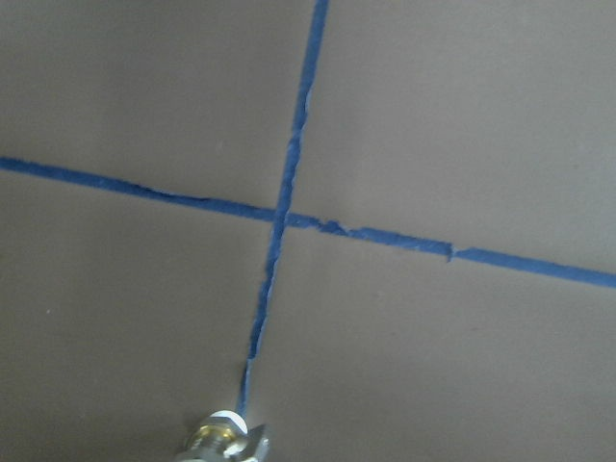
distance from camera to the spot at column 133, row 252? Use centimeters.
33.0 centimetres
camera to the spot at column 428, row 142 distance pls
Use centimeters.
32.5 centimetres
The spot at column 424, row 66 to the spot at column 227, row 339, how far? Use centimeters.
24.7 centimetres
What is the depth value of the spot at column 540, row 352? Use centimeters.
32.2 centimetres
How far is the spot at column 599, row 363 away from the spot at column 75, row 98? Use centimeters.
43.1 centimetres
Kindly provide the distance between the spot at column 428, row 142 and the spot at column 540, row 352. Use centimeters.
17.3 centimetres
